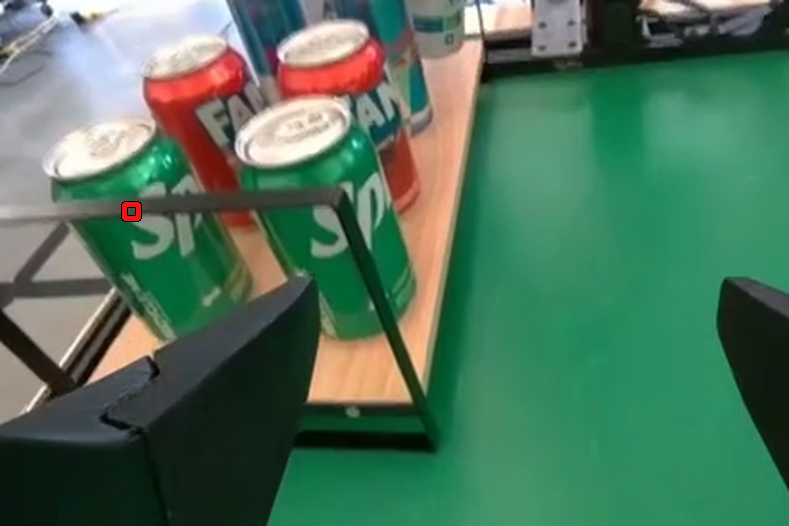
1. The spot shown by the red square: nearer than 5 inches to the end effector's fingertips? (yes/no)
No
